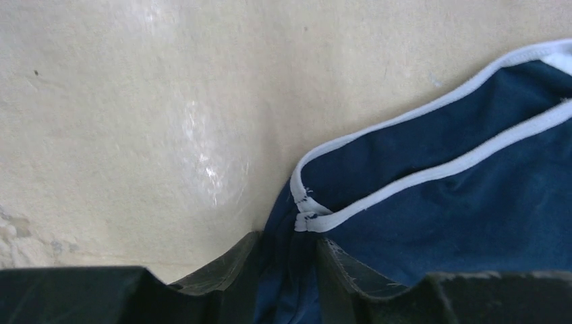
Looking at this photo, what's the depth of point <258, 82>?
(A) 7 centimeters
(B) 13 centimeters
(C) 4 centimeters
(D) 2 centimeters
B
How far back from the lens is point <426, 164>?
(A) 9 centimeters
(B) 6 centimeters
(C) 14 centimeters
C
What's the z-distance of point <363, 49> from the camera?
(A) 6 centimeters
(B) 12 centimeters
(C) 1 centimeter
(D) 3 centimeters
B
